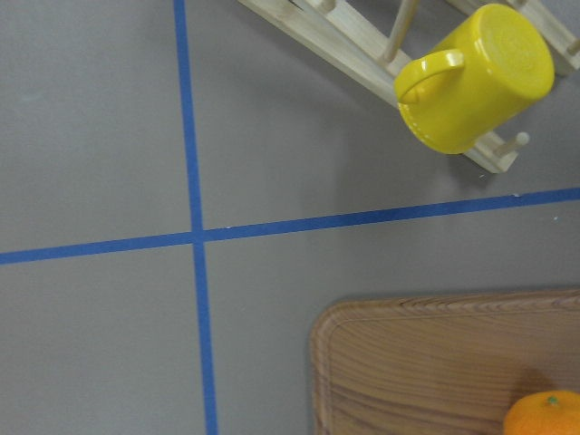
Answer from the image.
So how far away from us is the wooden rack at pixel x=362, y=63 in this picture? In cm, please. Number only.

34.1

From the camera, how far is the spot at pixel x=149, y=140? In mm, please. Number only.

365

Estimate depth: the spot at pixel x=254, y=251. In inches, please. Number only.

13.9

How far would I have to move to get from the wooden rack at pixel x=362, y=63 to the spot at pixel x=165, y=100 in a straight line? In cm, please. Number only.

17.1

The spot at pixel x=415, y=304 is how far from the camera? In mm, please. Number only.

329

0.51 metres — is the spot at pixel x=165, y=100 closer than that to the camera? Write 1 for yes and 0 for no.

1

